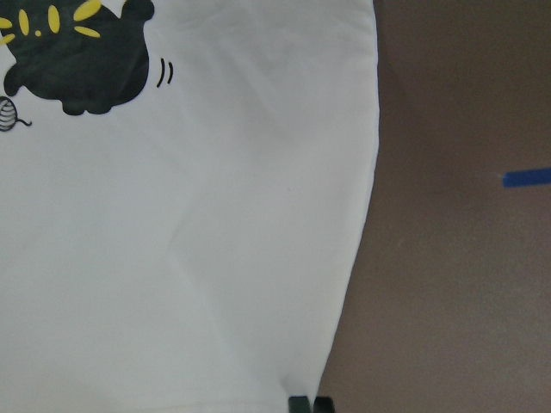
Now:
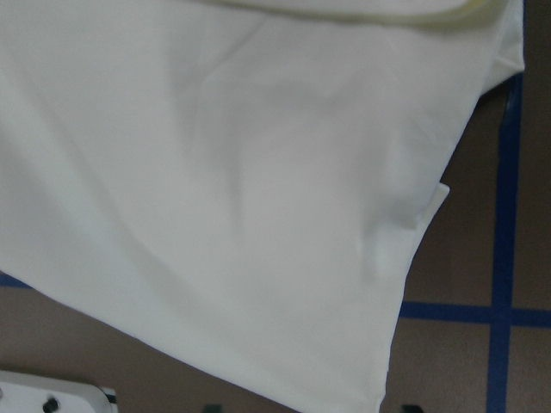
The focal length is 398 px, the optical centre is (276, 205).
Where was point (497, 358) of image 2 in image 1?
out of view
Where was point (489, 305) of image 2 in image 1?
out of view
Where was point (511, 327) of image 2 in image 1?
out of view
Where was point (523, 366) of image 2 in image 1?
out of view
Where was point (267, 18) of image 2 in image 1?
out of view
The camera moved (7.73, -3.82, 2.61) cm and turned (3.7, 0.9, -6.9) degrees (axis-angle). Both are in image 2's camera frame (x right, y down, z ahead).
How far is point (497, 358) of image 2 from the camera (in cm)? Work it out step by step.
Same point in image 1: out of view, so can't triangulate
Estimated depth ≈ 21.7 cm
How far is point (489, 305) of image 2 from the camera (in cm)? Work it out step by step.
Same point in image 1: out of view, so can't triangulate
Estimated depth ≈ 21.4 cm
